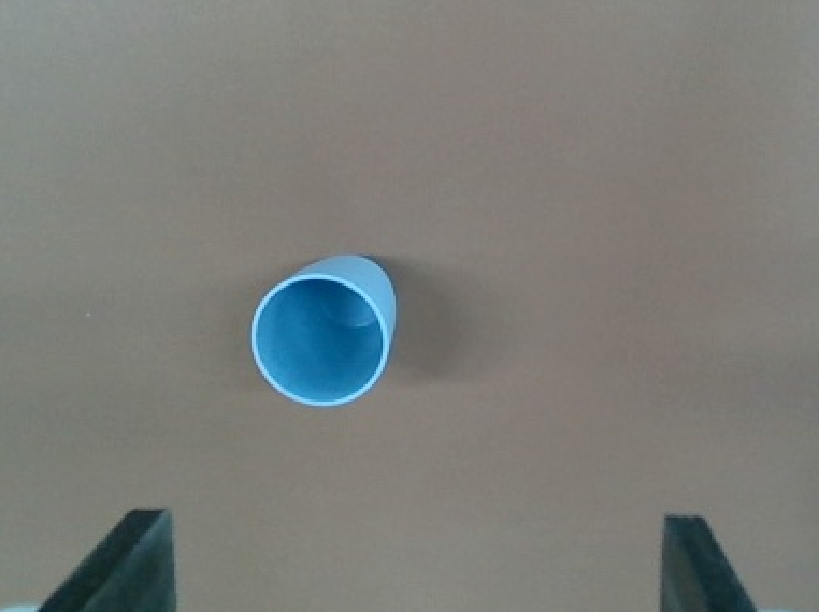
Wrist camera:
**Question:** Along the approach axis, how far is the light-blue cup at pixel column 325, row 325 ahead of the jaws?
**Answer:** Roughly 38.7cm.

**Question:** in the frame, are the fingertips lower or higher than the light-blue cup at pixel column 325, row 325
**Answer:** The fingertips are lower in the frame.

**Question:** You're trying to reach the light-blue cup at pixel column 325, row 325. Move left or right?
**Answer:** Pretty sure it's left.

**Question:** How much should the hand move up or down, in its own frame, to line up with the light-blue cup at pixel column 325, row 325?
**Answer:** Shift 4.6cm down.

